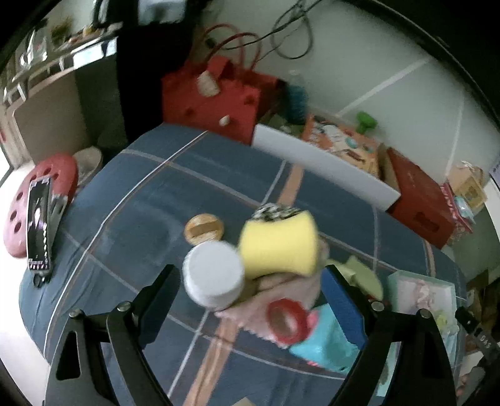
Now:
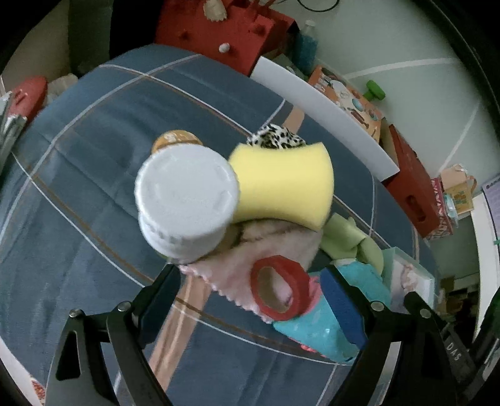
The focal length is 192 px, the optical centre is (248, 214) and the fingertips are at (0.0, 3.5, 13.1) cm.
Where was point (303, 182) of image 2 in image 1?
[294, 245]
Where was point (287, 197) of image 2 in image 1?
[283, 258]
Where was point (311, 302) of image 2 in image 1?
[310, 329]
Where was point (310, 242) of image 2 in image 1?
[313, 283]
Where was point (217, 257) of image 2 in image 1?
[242, 304]
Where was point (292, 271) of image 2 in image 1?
[293, 308]
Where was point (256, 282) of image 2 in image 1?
[271, 319]
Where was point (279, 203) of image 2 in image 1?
[279, 263]
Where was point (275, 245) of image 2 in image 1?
[283, 291]
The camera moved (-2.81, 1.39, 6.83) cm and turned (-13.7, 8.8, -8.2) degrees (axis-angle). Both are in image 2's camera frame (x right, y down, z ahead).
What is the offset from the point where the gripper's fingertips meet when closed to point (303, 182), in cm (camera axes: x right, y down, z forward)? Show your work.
Same point in image 1: (294, 245)
Lens distortion: small
With the camera's turn undone = (294, 245) rotated by (13.7, -8.8, 8.2) degrees = (262, 203)
Disparity in x = 262 − 303 = -41 px
Pixels from centre = 262 − 248 = 14 px
Depth = (focal length × move right − pixels from centre × move ahead) / disparity = (192 × (-2.81) − 14 × 6.83) / (-41) = (-539.52 − 95.62) / (-41) = -635.14 / (-41) = 15.5 cm
Right of the camera ≈ 4.6 cm
Down from the camera ≈ -2.7 cm
From the fingertips = (right, down, depth) − fingertips = (4.6, -2.7, 15.5) − (0.0, 3.5, 13.1) = (4.6, -6.2, 2.4) cm
Would closing now pinch that exact spot? no
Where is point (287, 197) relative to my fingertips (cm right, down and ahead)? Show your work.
Same point in image 1: (283, 258)
Lens distortion: small
With the camera's turn undone = (283, 258) rotated by (13.7, -8.8, 8.2) degrees = (249, 213)
Disparity in x = 249 − 287 = -38 px
Pixels from centre = 249 − 248 = 1 px
Depth = (focal length × move right − pixels from centre × move ahead) / disparity = (192 × (-2.81) − 1 × 6.83) / (-38) = (-539.52 − 6.83) / (-38) = -546.35 / (-38) = 14.4 cm
Right of the camera = (x − centre x) × depth / focal length = (287 − 248) × 14.4 / 192 = 2.9 cm
Down from the camera = (y − centre y) × depth / focal length = (197 − 214) × 14.4 / 192 = -1.3 cm
From the fingertips = (right, down, depth) − fingertips = (2.9, -1.3, 14.4) − (0.0, 3.5, 13.1) = (2.9, -4.8, 1.3) cm
Would closing now pinch that exact spot? no
